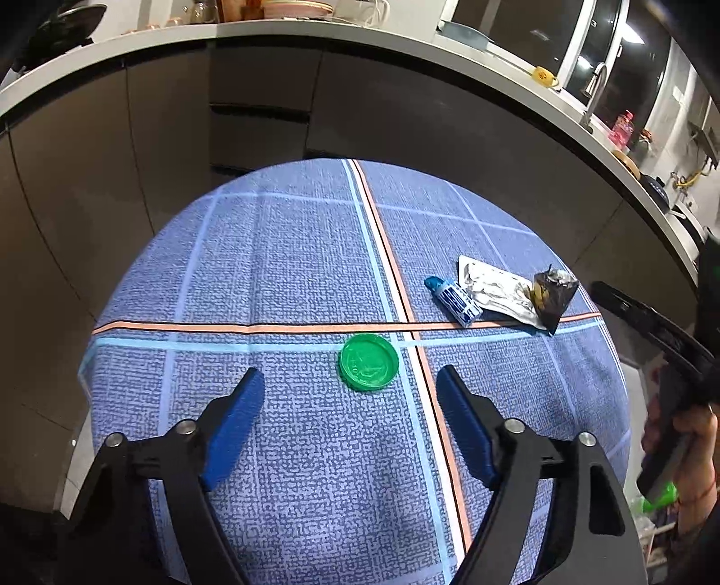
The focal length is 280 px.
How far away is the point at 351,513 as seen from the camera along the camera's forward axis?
0.115 metres

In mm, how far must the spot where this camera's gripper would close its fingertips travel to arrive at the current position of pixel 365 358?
44

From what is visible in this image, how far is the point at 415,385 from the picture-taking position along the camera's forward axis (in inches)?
6.75

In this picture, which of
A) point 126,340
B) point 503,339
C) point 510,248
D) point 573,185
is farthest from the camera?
point 573,185

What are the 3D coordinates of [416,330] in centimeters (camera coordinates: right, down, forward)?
(4.6, 2.1, 19.9)

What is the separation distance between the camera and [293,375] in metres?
0.157

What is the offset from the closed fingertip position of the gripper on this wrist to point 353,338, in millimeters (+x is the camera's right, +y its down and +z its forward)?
(0, -12, 46)

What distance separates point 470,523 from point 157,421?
0.638ft

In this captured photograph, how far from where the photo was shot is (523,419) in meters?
0.170

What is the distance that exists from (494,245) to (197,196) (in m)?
0.934

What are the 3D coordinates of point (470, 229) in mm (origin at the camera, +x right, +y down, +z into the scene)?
(144, -90, 310)

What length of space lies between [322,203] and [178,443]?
0.835 feet

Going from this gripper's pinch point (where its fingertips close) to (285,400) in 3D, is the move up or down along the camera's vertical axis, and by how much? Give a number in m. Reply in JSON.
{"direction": "down", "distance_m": 0.021}

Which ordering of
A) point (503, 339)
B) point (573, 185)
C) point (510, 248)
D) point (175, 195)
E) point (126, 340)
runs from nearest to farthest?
point (126, 340) → point (503, 339) → point (510, 248) → point (573, 185) → point (175, 195)

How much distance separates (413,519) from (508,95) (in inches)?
31.66

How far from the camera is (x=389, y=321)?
0.198 m

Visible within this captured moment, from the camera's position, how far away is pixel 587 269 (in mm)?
762

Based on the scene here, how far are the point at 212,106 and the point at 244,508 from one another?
0.973 m

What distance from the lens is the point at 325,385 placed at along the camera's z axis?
159mm

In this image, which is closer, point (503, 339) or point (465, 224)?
point (503, 339)

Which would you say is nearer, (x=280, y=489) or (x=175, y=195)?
(x=280, y=489)

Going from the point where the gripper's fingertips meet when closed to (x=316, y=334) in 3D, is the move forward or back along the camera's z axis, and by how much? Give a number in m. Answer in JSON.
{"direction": "forward", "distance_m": 0.048}

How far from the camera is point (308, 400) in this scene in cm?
15.0

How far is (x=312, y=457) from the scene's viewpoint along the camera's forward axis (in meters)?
0.130

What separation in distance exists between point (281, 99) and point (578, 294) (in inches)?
32.28

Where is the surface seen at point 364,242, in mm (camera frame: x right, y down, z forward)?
(10, -54, 245)

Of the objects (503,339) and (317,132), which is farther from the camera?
(317,132)
